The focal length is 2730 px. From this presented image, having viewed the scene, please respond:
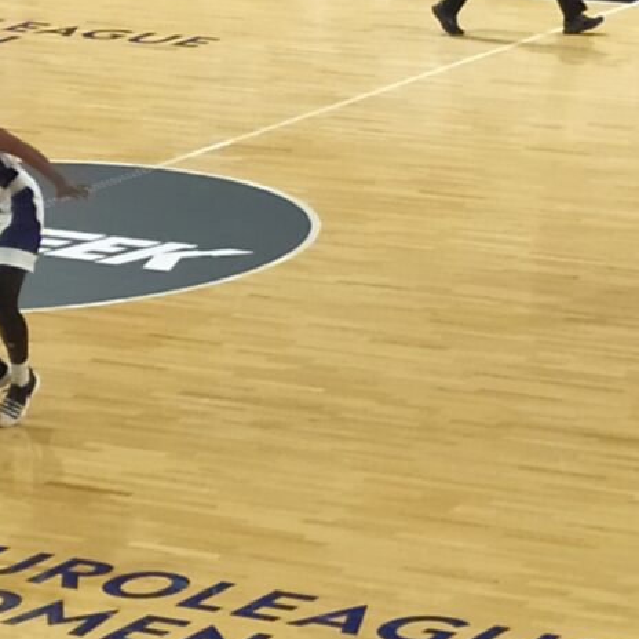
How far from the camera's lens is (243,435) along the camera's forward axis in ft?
33.3

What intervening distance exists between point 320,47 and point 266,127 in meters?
2.39

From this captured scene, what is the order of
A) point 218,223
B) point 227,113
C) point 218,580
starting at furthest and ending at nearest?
point 227,113 → point 218,223 → point 218,580

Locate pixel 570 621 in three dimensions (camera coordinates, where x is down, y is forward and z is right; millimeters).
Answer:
(918, 8325, 764)

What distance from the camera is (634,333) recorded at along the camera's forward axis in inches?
449

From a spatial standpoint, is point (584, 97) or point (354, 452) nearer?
point (354, 452)

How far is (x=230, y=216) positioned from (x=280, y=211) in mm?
262

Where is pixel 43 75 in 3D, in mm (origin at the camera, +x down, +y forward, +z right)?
(-1490, 16683, -1683)

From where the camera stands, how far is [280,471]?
9737 millimetres

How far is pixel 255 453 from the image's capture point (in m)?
9.94

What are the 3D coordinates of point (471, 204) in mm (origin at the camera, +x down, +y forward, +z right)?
(-568, 13504, 752)

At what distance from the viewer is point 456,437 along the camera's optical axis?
397 inches

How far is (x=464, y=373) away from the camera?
10.9 metres

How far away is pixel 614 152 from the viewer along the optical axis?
14680 mm

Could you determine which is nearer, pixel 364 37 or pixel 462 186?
pixel 462 186

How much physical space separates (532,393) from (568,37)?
24.7 feet

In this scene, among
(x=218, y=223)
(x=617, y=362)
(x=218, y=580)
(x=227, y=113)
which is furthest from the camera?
(x=227, y=113)

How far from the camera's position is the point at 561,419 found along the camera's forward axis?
1030cm

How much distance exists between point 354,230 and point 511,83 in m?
3.57

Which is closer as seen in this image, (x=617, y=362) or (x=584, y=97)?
(x=617, y=362)

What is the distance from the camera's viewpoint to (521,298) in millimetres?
11906

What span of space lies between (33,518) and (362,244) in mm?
3894

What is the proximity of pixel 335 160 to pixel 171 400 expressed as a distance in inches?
162
